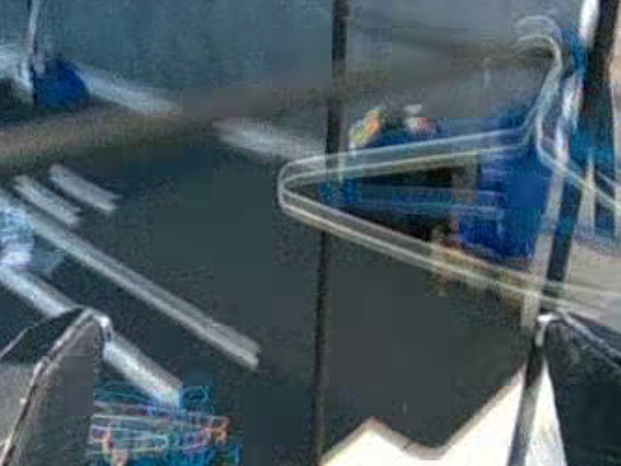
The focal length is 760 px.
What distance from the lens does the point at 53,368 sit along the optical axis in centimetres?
8.2

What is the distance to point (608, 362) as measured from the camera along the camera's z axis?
91 mm

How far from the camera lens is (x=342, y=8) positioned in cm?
91.4

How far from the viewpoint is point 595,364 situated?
93 millimetres

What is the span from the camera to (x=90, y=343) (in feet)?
0.32

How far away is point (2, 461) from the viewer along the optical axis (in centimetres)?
7.2
